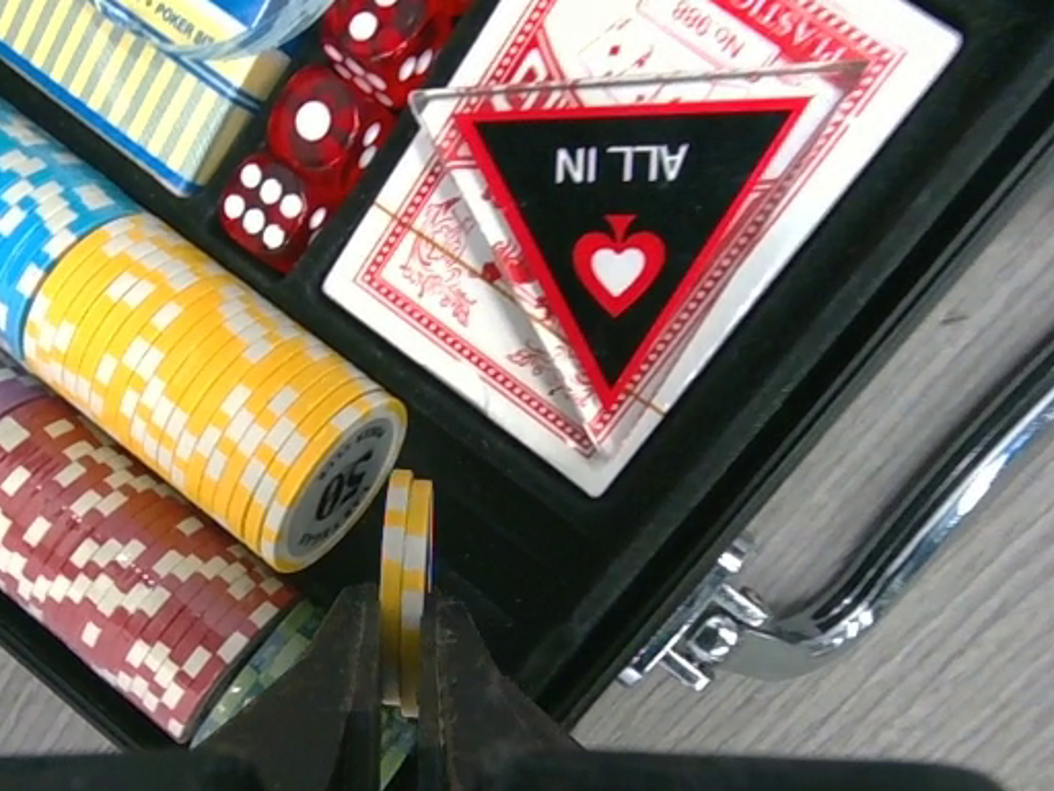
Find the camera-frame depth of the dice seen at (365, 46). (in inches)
6.1
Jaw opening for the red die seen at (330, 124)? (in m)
0.020
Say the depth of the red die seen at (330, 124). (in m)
0.159
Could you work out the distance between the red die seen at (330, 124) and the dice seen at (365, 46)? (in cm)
1.4
